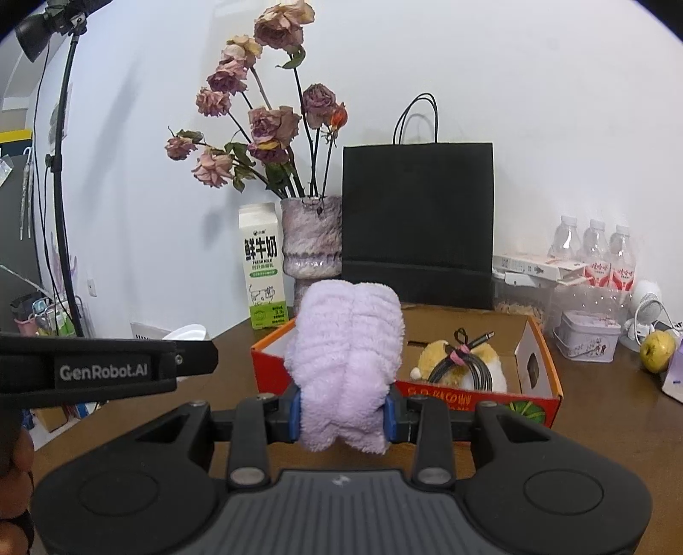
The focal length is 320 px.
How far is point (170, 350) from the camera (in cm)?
9.8
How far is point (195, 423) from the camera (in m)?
0.074
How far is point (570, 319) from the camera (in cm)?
41.3
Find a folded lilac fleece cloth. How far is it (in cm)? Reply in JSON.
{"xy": [348, 363], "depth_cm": 12.0}
